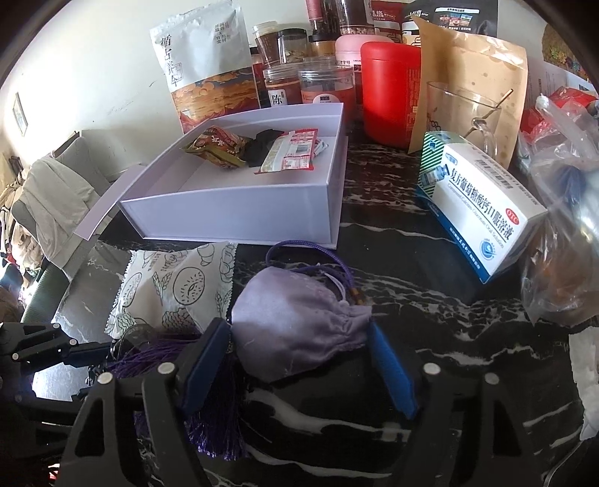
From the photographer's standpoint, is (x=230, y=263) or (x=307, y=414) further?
(x=230, y=263)

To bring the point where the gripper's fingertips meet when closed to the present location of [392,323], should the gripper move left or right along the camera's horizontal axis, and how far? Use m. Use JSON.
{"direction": "right", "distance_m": 0.061}

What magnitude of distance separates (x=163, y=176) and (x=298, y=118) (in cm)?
20.9

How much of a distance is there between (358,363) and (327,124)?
311mm

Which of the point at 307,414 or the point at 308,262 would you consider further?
the point at 308,262

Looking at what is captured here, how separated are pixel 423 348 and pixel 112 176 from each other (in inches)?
49.41

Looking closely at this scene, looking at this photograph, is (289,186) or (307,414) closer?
(307,414)

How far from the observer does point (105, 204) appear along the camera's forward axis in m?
0.341

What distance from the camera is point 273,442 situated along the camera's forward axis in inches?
4.02

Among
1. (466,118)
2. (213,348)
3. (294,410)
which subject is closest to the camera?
(213,348)

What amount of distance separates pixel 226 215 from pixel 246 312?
9.3cm

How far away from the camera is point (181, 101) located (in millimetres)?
309

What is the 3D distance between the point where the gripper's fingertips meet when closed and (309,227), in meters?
0.073

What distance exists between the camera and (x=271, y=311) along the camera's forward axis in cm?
11.0

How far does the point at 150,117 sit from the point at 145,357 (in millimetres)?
795

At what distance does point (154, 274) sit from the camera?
12.9 cm

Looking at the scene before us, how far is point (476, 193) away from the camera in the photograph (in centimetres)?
12.5

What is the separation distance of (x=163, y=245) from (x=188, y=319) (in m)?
0.136

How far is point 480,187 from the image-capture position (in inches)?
4.65

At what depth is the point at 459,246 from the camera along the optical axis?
0.163 metres

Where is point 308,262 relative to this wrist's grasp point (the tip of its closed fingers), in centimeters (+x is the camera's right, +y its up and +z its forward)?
(0.7, 3.4, 4.9)

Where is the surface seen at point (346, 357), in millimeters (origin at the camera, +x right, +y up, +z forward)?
(30, -60, 130)

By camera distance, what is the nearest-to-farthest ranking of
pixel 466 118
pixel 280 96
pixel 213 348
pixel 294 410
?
pixel 213 348 < pixel 294 410 < pixel 466 118 < pixel 280 96

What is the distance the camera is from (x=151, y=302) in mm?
125

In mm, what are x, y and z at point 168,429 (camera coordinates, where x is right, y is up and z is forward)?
(-36, -47, 43)

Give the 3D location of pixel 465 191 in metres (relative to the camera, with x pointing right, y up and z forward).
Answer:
(0.129, 0.052, 0.136)

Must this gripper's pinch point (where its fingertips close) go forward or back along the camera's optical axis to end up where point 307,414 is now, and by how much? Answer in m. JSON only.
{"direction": "back", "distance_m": 0.018}
